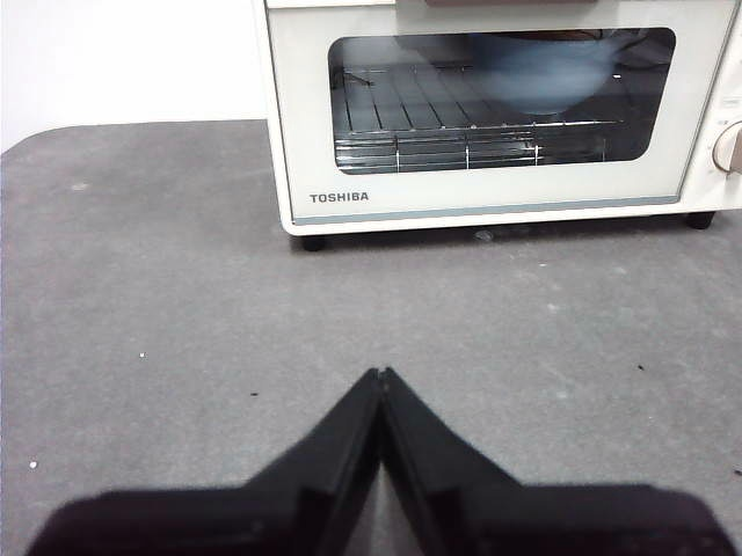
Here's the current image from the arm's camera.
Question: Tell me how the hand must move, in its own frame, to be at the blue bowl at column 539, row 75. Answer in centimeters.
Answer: right 9.9, then up 7.4, then forward 24.9

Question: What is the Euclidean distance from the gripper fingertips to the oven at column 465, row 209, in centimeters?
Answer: 27.6

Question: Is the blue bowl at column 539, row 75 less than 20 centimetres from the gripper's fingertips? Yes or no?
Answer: No.

